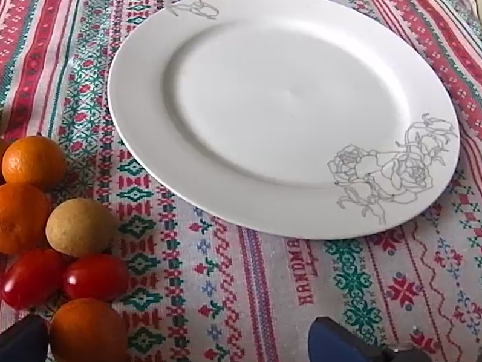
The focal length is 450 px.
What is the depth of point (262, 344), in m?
0.177
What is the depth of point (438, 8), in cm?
32.0
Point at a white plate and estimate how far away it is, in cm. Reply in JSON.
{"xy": [286, 113], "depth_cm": 24.5}
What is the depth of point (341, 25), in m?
0.278
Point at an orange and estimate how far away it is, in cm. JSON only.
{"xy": [14, 214], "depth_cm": 18.4}
